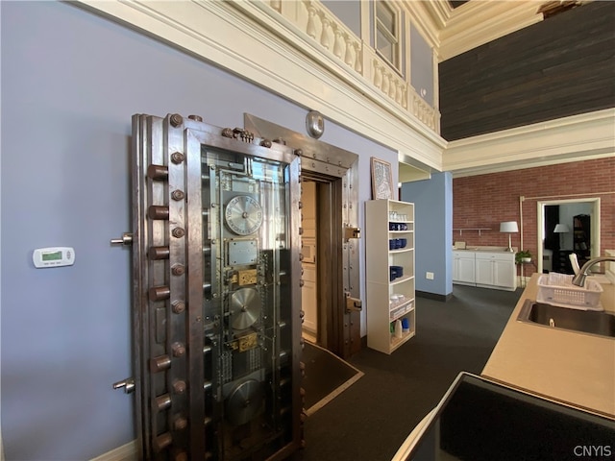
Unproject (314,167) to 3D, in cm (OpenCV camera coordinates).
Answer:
(6, -56, 226)

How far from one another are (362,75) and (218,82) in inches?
69.1

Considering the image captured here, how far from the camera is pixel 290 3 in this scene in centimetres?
205

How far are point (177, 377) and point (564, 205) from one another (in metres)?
8.76

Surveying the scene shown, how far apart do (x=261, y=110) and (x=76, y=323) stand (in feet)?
5.39

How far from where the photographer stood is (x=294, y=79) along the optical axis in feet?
6.70

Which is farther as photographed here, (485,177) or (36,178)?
(485,177)

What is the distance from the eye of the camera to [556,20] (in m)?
3.66

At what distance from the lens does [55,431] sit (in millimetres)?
1102

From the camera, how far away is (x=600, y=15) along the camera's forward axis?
135 inches

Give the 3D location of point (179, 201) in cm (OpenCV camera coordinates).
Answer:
(-56, -13, 112)

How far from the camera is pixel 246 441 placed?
1426mm

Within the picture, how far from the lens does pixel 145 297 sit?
3.69 feet

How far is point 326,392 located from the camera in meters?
2.17

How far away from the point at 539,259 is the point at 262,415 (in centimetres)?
683

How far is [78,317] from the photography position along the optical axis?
1149 mm

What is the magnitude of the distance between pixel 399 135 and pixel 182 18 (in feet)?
9.02

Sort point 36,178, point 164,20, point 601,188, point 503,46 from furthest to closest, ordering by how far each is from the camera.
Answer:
point 601,188, point 503,46, point 164,20, point 36,178

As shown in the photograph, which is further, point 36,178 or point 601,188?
point 601,188

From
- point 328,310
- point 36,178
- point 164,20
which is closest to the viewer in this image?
point 36,178

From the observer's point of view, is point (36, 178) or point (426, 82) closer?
point (36, 178)

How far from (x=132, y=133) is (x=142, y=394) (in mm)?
1192

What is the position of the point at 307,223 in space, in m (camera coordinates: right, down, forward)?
(-0.01, -0.09, 3.02)
